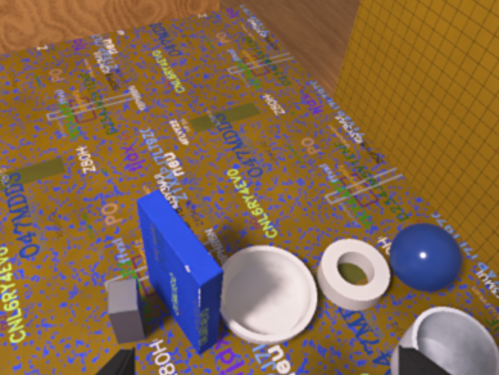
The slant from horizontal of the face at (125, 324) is 90°.
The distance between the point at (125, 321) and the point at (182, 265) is 0.083 m.
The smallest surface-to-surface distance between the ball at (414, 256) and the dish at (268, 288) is 0.069 m.
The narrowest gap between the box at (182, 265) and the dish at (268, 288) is 0.011 m.
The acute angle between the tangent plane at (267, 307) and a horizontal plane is 0°.
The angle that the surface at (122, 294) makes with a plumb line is 90°.
